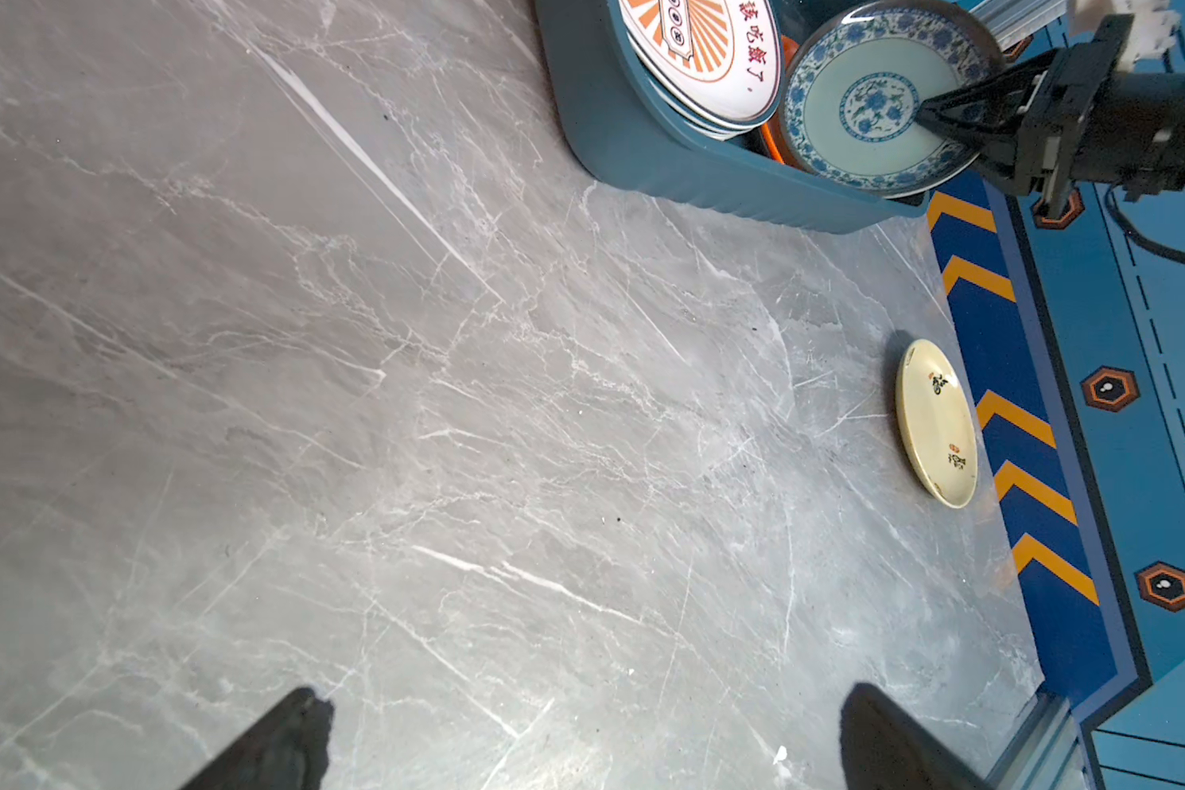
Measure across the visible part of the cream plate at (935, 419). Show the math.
Real size: about 15.1 cm
Opposite edges: (924, 339), (945, 505)
Size in the image = sqrt((945 - 924)^2 + (505 - 339)^2) = 167 px
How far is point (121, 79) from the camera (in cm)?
18.5
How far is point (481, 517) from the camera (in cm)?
23.3
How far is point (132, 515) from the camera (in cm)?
16.5
